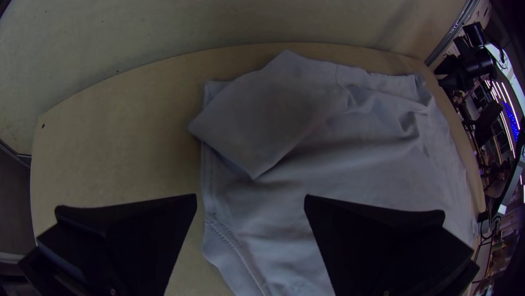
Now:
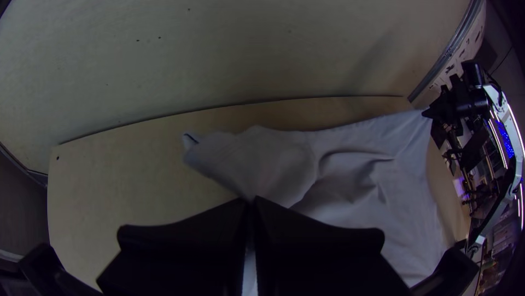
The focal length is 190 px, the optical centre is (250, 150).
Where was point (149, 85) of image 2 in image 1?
[153, 17]
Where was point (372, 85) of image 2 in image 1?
[393, 40]
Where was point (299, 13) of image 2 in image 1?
out of view
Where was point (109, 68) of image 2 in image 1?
[104, 0]
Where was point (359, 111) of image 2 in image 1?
[386, 62]
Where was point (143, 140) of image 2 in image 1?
[145, 84]
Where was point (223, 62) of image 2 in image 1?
out of view
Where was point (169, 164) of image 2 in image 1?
[181, 107]
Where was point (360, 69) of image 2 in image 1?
[383, 19]
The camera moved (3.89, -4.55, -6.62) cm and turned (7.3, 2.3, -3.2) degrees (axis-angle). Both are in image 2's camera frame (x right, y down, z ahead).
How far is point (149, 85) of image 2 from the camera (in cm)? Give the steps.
In image 1: (153, 17)
Lens distortion: too large to triangulate
Depth by eye ≈ 24.4 cm
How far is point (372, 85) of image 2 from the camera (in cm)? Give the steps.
In image 1: (393, 40)
Lens distortion: too large to triangulate
Depth by eye ≈ 48.4 cm
